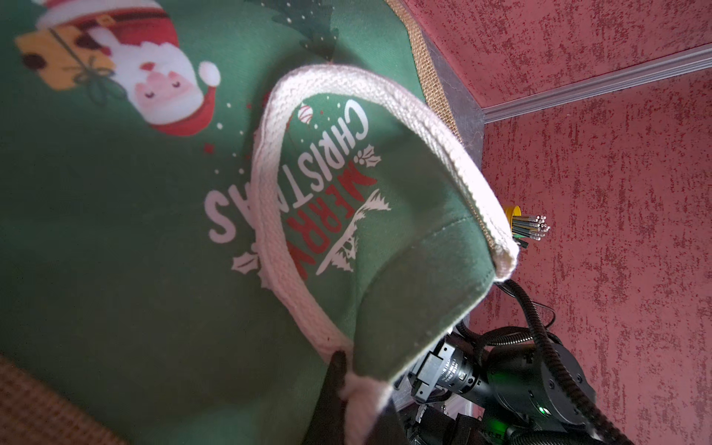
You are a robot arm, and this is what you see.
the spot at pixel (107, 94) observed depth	86 mm.
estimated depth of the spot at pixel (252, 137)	116 mm.
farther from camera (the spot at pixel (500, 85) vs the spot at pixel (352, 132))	The spot at pixel (500, 85).
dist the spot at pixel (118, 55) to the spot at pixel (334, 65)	84 mm.
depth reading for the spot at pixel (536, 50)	565 mm.
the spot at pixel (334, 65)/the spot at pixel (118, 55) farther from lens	The spot at pixel (334, 65).
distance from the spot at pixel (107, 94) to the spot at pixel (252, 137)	49 mm.
